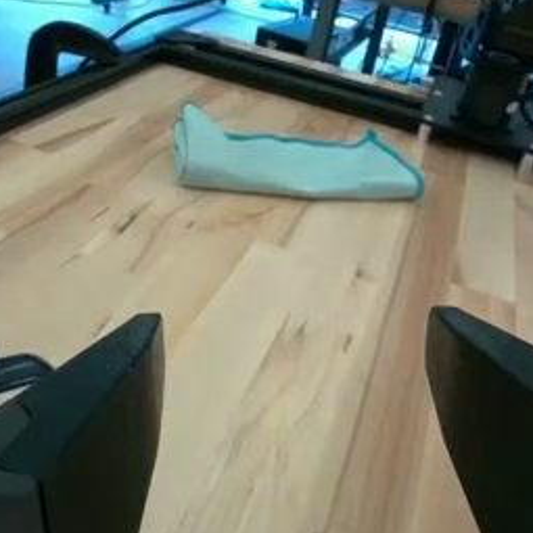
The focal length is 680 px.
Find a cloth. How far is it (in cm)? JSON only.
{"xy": [268, 164], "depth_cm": 54.7}
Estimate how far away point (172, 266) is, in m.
0.418
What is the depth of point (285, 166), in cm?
55.5
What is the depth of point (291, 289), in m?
0.420
